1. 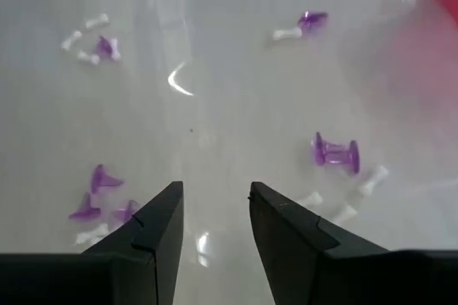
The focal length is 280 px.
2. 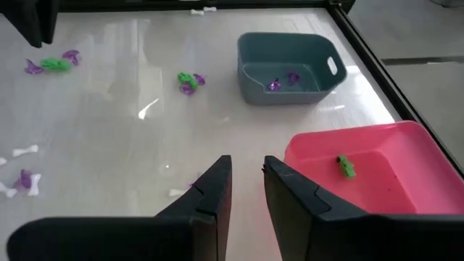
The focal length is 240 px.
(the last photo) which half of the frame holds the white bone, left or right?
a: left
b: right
a
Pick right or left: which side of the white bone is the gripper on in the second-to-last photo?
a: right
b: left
b
